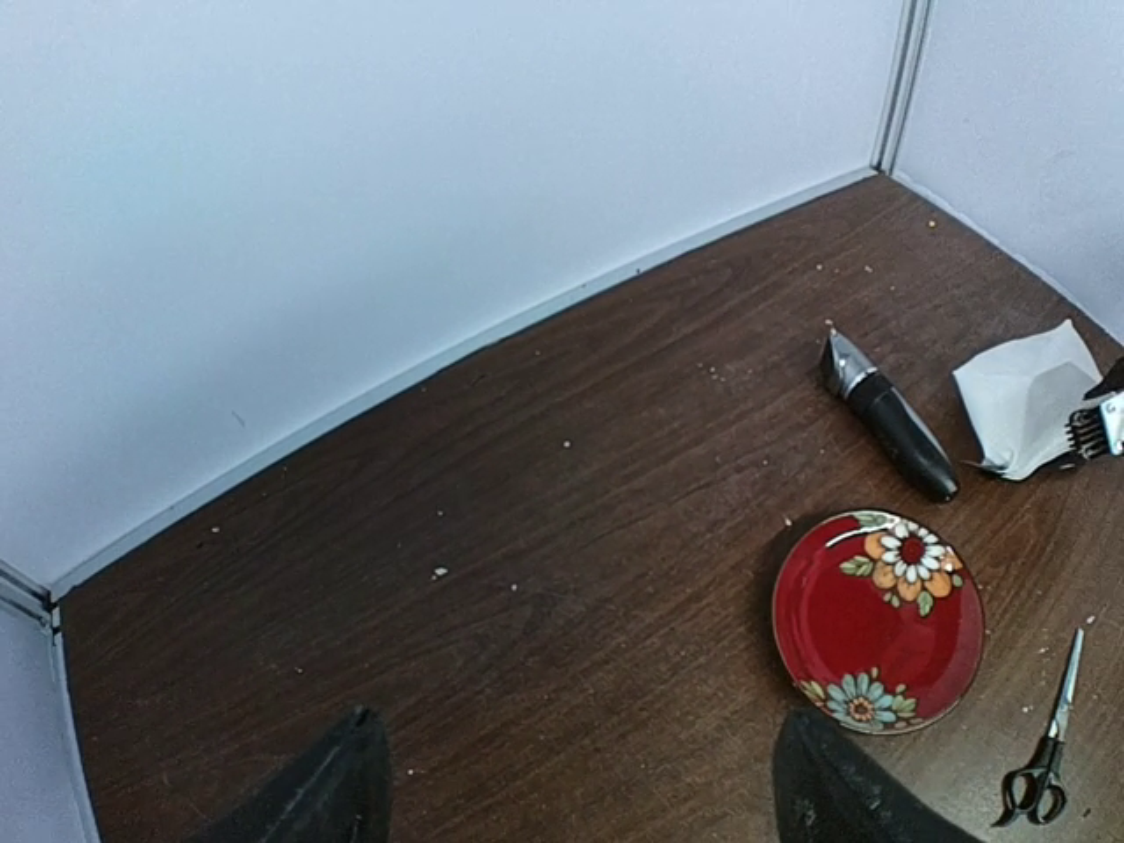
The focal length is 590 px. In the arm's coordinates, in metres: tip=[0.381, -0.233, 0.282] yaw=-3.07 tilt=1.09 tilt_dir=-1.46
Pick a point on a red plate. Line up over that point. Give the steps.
Red plate: at (875, 598)
Where the gripper would land: (616, 808)
Gap right in the image ≈ 0.179 m
Gap up in the image ≈ 0.123 m
Image right, in the arm's axes = (cos(yaw), sin(yaw)) = (cos(-3.07), sin(-3.07)) = (-0.997, -0.072)
Image up, in the arm's axes = (-sin(yaw), cos(yaw)) = (0.072, -0.997)
Move = gap right × image right + gap up × image up = 0.179 × (-0.997, -0.072) + 0.123 × (0.072, -0.997) = (-0.170, -0.136) m
Target = tip + move = (0.381, -0.233) + (-0.170, -0.136) = (0.211, -0.369) m
Length of the move = √((-0.170)² + (-0.136)²) = 0.218 m
Lined up already (within 0.02 m)? 0.218 ≥ 0.02, so no
